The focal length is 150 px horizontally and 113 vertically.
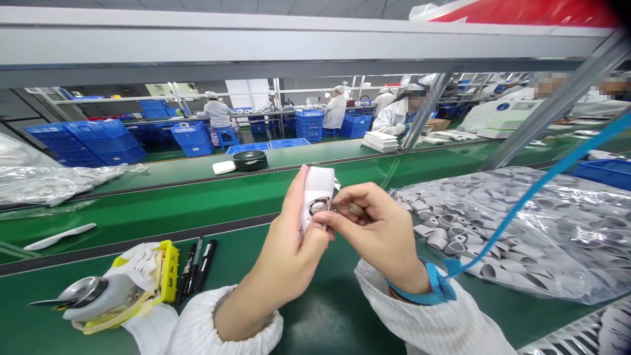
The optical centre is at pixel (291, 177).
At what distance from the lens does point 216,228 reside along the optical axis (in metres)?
0.413

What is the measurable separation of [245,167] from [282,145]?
1.148 m

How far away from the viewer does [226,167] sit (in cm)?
76.8

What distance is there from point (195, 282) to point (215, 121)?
139.13 inches

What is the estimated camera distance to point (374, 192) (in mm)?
135

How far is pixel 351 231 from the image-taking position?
14.3 centimetres

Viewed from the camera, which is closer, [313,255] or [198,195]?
[313,255]

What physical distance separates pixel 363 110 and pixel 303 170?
647.1 centimetres

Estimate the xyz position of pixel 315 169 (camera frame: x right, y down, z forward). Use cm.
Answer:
(2.4, -1.1, 15.3)

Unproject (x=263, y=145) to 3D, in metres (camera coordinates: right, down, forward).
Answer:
(-0.316, -0.492, 1.783)

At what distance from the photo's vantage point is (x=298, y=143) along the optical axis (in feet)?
6.029

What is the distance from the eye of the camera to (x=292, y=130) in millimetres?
3947

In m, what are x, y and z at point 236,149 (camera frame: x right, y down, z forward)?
(-0.604, -0.411, 1.710)

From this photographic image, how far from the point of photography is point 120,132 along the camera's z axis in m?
2.599

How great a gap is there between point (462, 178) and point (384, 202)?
0.635 m

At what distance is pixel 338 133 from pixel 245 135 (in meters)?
3.196

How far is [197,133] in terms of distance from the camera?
9.179ft

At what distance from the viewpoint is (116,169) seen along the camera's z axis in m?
0.812

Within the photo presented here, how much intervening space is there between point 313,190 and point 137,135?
5224mm
